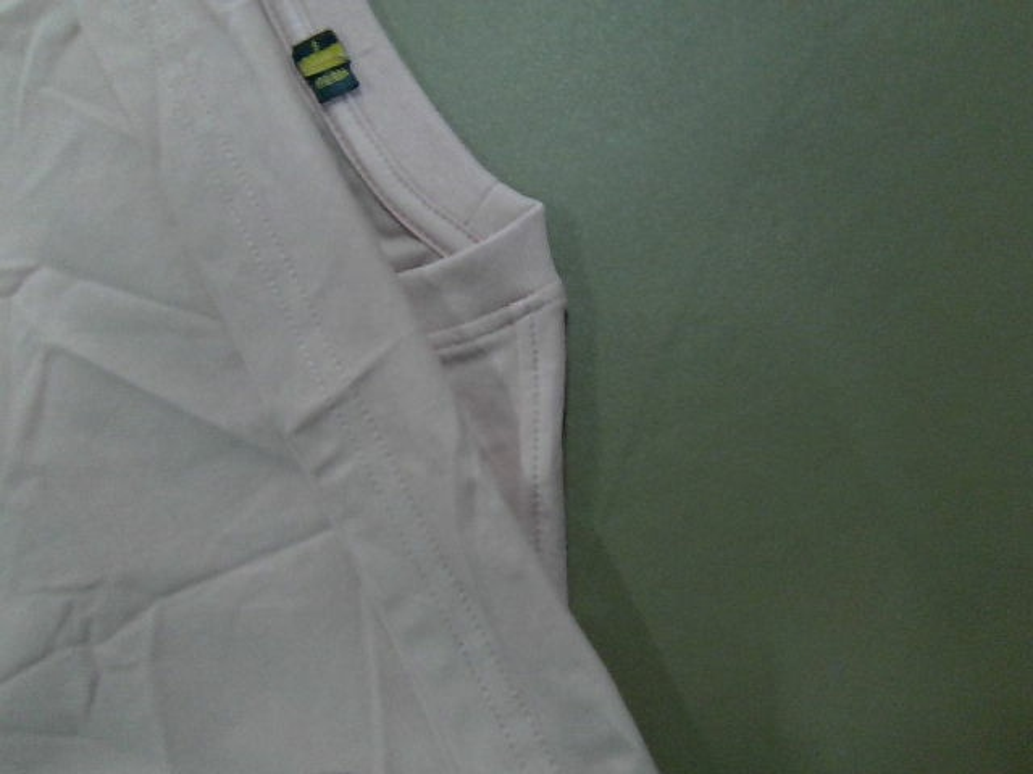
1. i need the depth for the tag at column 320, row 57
185 mm.
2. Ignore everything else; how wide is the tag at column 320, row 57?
12 mm.
